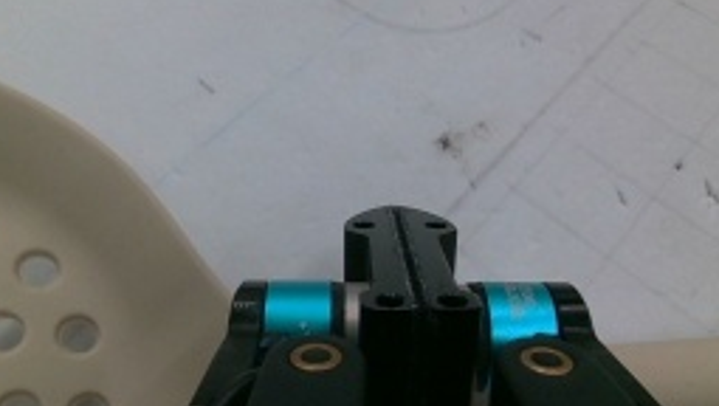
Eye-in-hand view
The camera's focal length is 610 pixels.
Distance of the surface at (452,12) from the lens? I need it in centimeters. Roughly is fine. Answer in JSON. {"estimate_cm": 16}
How far does the surface at (7,43) lie from the point of view of this shot? I need it in centimeters. Roughly is fine. Answer in JSON. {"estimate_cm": 15}
Please tell me whether the surface at (494,232) or the surface at (345,69) is farther from the camera. Answer in JSON. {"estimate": "surface at (345,69)"}
quick q: the surface at (506,314) under 3.8 cm from the cam? Answer in JSON. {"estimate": false}
Find out if the surface at (345,365) is farther than 9 cm from the camera
Answer in JSON. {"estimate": false}
Not the pixel distance, the real one: how far is the surface at (345,69) from the surface at (452,12)? I need it in centimeters. Roughly is fine. Answer in JSON. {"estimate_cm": 3}
